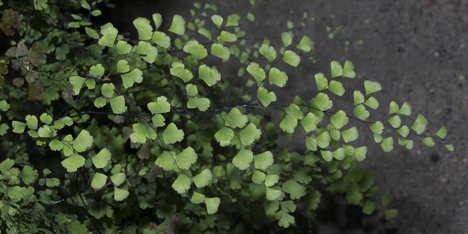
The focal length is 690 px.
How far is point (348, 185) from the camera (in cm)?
47.1
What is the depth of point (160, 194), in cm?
45.7
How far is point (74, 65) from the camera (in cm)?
43.4
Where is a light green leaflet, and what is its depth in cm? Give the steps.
Location: (291, 118)
Endpoints: (285, 131), (297, 105)
Size in the image = sqrt((297 - 285)**2 + (131 - 105)**2) = 29 px
Real size ~ 1.5 cm
Distance = focal length * real size / size in the image = 690 * 1.5 / 29 = 35.7 cm
